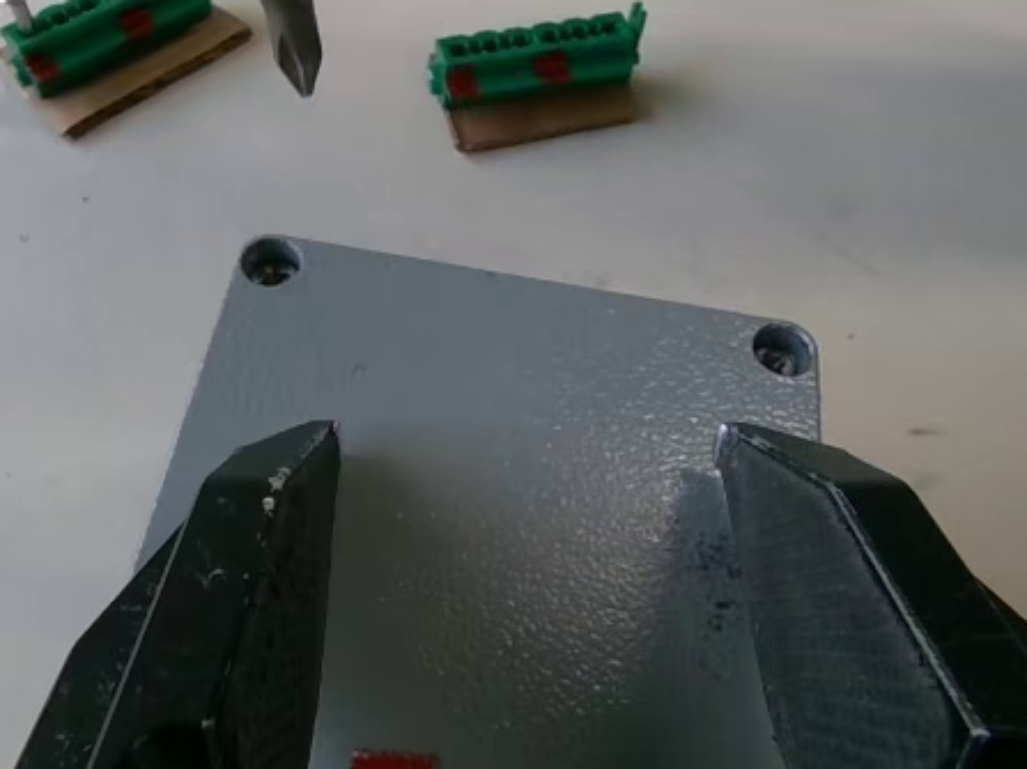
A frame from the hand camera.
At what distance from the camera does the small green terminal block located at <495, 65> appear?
19.3 centimetres
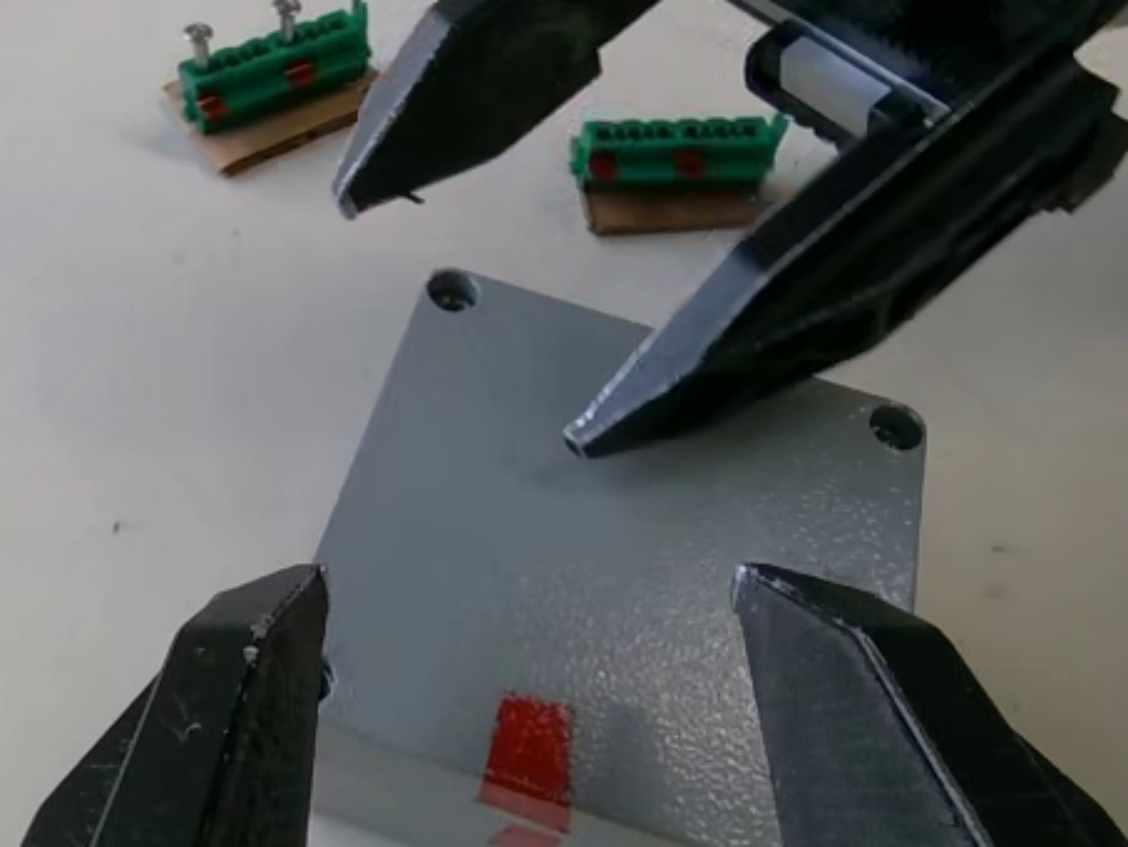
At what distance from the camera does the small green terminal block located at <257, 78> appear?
22.3 centimetres
